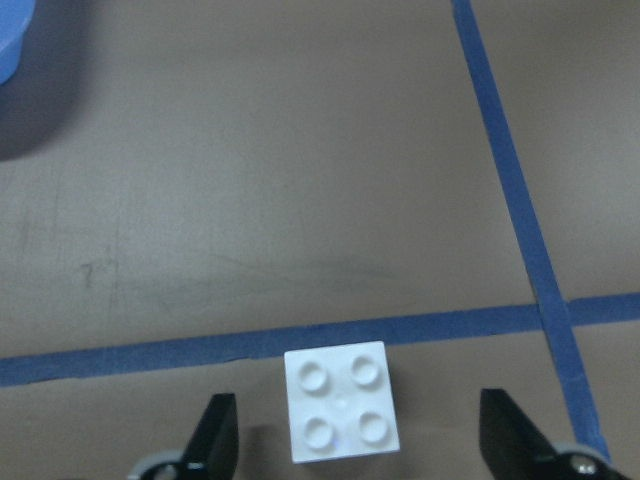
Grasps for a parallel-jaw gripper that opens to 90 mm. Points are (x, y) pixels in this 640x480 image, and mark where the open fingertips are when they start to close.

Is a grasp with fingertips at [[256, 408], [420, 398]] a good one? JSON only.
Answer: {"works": true}

